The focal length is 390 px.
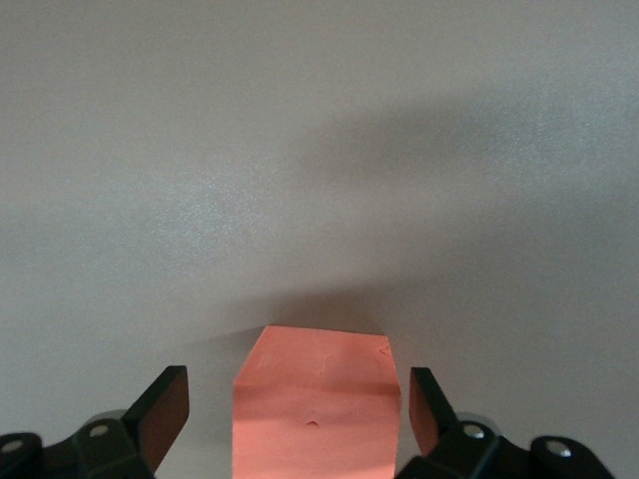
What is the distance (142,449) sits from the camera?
0.373 feet

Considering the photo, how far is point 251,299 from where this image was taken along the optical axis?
19.7 centimetres

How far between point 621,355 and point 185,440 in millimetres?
232

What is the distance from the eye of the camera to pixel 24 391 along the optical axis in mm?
214

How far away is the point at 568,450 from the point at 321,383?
79 mm

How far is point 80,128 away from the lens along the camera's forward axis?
189 millimetres

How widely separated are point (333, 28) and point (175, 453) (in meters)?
0.24

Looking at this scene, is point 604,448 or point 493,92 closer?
point 493,92

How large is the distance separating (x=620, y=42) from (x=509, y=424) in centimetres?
18.8

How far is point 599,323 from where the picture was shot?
189 mm

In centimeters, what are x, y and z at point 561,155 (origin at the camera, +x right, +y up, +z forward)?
(11.0, 4.1, 17.7)

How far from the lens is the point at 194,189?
0.19 m

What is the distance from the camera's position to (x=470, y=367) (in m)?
0.20

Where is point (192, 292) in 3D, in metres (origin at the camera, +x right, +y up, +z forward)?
(-0.067, -0.025, 0.199)

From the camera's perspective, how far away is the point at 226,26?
177 mm

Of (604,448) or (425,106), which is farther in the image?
(604,448)

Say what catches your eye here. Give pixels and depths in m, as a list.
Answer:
- orange block [315,399]: 0.140 m
